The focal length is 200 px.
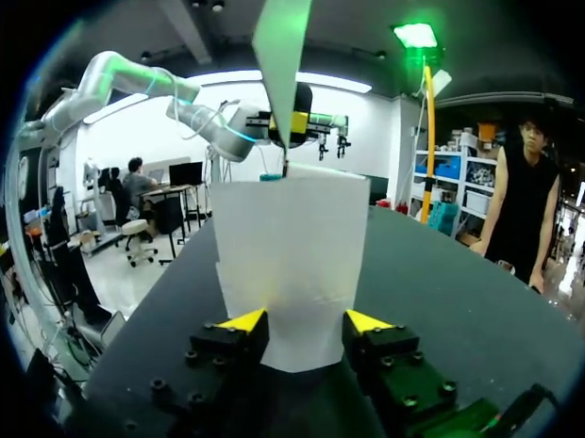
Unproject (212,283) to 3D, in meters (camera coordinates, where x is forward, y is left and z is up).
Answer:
(0.233, 0.105, -0.083)

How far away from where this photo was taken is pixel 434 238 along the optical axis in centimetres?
44.6

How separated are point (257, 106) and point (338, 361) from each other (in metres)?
0.54

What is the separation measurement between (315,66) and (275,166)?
1.84m

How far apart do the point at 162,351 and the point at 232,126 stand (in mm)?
506

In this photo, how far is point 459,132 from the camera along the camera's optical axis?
6.572ft

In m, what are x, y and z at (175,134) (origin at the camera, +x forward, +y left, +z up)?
(2.725, 1.990, 1.481)

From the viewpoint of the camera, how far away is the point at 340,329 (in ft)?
0.38

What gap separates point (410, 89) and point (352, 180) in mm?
4056

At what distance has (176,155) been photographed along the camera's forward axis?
2.83m

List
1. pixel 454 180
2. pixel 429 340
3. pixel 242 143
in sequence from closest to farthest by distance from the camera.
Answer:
pixel 429 340 → pixel 242 143 → pixel 454 180

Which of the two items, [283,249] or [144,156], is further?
[144,156]

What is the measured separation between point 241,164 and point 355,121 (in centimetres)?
207.5

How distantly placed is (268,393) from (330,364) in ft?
0.18

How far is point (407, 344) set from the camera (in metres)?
0.06

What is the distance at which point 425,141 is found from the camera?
292.7cm

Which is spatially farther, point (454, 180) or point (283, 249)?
point (454, 180)

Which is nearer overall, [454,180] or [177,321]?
[177,321]

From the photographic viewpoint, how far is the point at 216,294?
21.3cm

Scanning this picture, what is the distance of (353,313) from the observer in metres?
0.10

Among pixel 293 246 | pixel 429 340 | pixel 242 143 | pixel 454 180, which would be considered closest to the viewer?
pixel 293 246

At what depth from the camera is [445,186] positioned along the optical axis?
92.23 inches

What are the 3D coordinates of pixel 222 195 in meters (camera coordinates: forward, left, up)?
(0.091, 0.034, 0.012)
